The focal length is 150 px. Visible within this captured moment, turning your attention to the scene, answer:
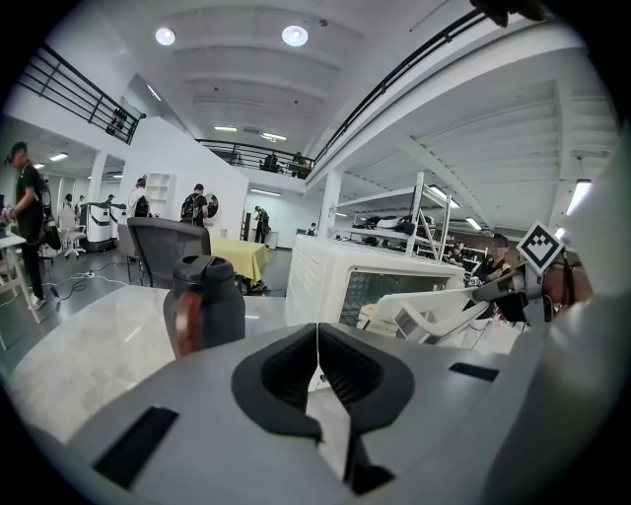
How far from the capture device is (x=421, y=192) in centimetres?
106.5

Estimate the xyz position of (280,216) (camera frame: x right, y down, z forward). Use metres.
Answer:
(-1.380, -1.376, 5.532)

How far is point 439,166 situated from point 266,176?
4.53 metres

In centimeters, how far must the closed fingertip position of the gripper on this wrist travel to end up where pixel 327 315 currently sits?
7.9

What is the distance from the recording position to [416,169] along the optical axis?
7.645ft

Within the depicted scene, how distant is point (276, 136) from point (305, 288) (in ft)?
26.14

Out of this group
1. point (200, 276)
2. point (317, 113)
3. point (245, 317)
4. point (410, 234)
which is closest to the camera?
point (200, 276)

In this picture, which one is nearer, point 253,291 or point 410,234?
point 410,234

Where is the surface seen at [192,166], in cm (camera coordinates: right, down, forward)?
(-290.0, -202.5, 260.9)

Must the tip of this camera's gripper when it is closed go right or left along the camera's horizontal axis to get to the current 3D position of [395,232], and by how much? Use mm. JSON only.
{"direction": "right", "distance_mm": 780}

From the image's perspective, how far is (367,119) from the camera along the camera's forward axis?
1520 millimetres

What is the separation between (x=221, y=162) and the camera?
2855mm

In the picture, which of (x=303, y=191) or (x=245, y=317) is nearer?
(x=245, y=317)

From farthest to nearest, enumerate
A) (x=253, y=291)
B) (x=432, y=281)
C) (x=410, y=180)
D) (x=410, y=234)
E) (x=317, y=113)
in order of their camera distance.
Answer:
(x=317, y=113)
(x=410, y=180)
(x=253, y=291)
(x=410, y=234)
(x=432, y=281)

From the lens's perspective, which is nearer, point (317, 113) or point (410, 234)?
point (410, 234)

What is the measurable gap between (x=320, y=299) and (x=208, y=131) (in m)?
8.95

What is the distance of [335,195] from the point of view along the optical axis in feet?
9.53

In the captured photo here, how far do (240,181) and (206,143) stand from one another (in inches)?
132.67

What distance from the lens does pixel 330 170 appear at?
2.83 metres

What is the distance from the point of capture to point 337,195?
9.592ft

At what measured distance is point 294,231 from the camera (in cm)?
579.5

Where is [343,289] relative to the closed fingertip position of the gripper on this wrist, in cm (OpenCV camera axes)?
(2.5, -0.8, 7.0)

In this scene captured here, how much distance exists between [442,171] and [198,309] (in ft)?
10.61

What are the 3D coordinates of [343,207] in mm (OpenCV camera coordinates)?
(478, -796, 2563)

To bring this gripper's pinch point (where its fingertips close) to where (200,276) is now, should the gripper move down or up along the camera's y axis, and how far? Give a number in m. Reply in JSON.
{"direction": "up", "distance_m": 0.024}

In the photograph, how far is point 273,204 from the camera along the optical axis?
5.38m

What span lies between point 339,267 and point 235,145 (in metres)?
6.03
